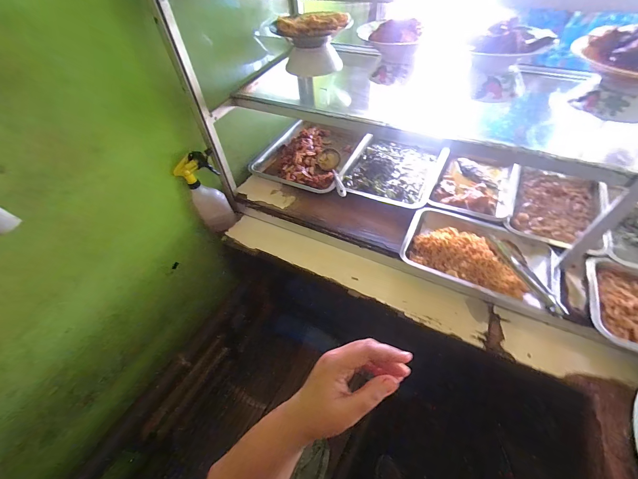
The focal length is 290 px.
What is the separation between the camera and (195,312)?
34.31 inches

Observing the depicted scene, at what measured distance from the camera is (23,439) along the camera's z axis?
615 millimetres

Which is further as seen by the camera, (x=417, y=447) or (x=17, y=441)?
(x=17, y=441)

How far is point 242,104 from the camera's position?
706 millimetres

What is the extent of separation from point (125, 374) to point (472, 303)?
0.88 metres

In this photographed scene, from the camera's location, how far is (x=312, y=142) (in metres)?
0.96

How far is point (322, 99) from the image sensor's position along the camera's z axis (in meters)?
1.02

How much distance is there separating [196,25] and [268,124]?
1.085 ft

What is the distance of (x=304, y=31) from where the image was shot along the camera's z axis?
2.258 feet

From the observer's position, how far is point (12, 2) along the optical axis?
0.38 m

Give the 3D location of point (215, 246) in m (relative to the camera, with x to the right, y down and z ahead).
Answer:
(-0.305, 0.020, 0.855)

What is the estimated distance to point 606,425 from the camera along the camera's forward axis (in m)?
0.48

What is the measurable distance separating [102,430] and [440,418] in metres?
0.82

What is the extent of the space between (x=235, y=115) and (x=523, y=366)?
37.19 inches

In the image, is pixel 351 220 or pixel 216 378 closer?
pixel 351 220

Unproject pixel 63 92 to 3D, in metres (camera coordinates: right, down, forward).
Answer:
(-0.414, -0.239, 0.472)

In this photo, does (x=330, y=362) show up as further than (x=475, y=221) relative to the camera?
No

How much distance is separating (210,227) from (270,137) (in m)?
0.40

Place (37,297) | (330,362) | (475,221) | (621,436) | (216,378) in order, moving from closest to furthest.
(330,362) → (621,436) → (37,297) → (475,221) → (216,378)

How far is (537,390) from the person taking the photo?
52.8 cm

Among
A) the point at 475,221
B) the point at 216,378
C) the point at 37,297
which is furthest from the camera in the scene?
the point at 216,378

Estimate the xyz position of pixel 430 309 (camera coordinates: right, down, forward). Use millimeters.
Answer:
(245, 154, 642)

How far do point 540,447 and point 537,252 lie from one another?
375 mm
